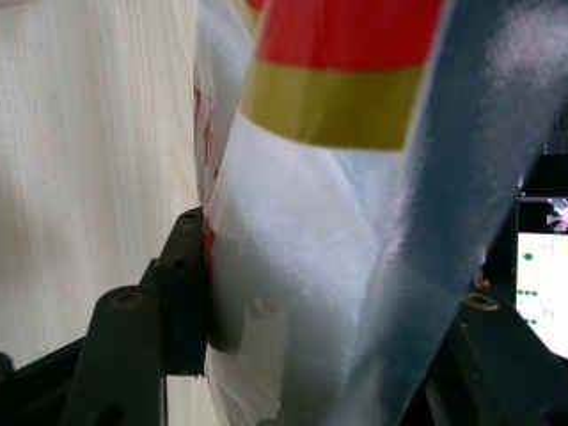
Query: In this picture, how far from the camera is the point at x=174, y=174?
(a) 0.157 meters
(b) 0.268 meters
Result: b
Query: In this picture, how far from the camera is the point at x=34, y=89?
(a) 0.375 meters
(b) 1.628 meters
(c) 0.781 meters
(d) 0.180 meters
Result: d
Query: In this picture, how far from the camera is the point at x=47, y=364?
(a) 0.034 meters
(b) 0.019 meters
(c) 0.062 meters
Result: c
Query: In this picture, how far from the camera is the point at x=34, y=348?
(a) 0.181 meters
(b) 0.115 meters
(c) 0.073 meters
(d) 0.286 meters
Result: a
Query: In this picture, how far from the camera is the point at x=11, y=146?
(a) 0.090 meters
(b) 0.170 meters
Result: b
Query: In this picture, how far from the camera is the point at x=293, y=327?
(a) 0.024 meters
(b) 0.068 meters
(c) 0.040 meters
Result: b
